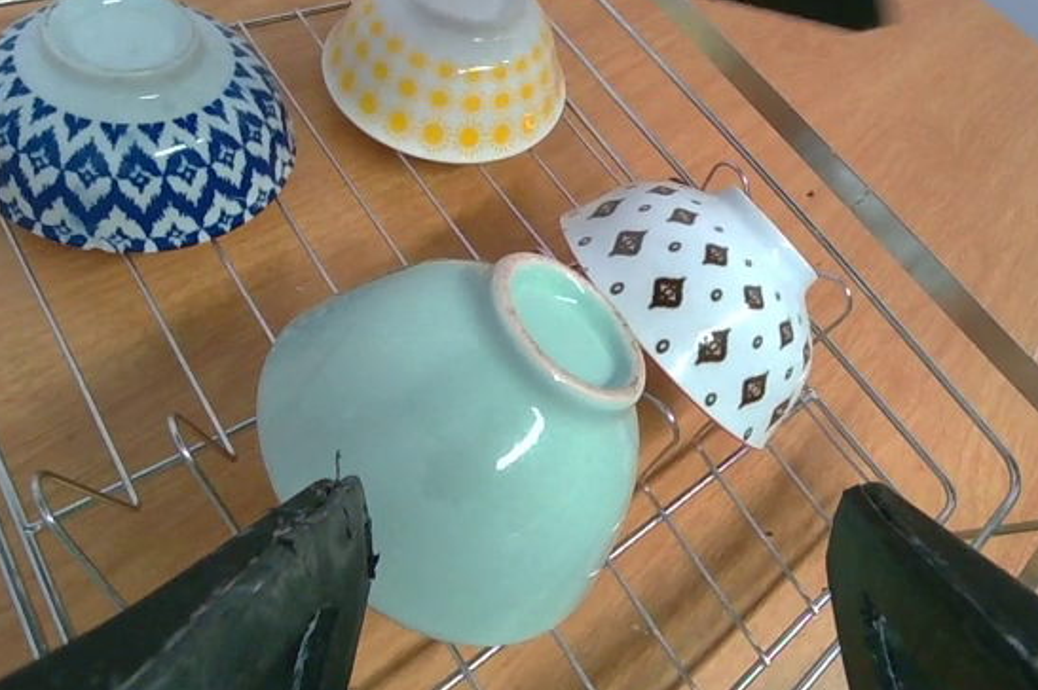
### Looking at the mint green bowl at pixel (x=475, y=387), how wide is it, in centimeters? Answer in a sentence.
The mint green bowl at pixel (x=475, y=387) has a width of 9.7 cm.

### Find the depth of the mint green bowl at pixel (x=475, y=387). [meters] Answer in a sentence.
Measured from the camera, the mint green bowl at pixel (x=475, y=387) is 0.182 m away.

